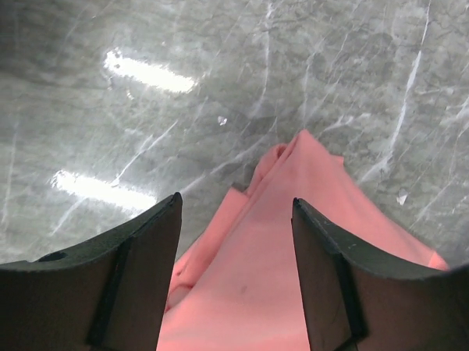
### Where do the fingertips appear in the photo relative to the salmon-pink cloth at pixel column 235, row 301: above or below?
Above.

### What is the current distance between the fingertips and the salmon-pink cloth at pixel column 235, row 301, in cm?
15.6 centimeters.

